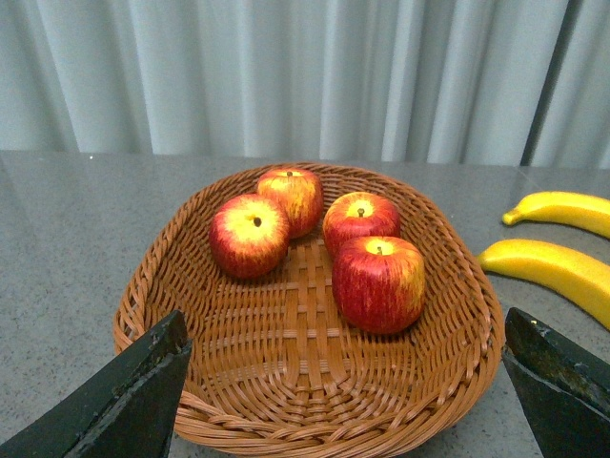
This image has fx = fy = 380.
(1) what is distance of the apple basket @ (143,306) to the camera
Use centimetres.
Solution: 23cm
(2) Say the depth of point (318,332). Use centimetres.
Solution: 29cm
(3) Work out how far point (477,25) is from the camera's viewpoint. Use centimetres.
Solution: 55cm
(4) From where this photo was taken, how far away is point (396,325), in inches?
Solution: 10in
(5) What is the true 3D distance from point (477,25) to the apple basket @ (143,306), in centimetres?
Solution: 59cm
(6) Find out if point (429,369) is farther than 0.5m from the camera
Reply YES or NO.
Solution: NO
